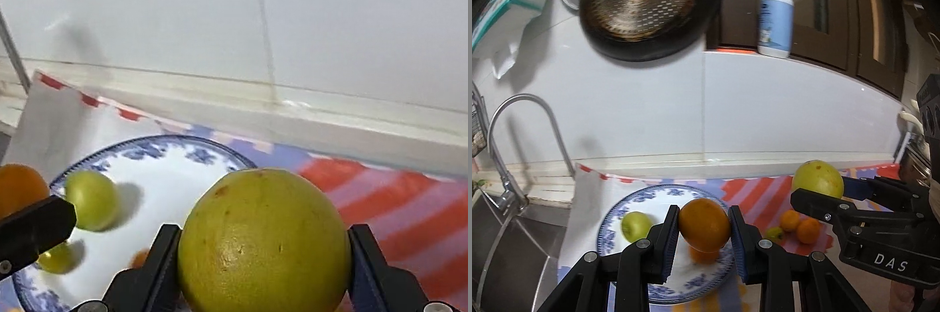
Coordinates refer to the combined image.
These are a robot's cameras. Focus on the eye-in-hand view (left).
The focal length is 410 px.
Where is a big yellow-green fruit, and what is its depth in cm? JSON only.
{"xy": [265, 255], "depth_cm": 9.5}
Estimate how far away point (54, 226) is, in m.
0.14
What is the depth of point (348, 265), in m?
0.10
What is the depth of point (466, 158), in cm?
29.1
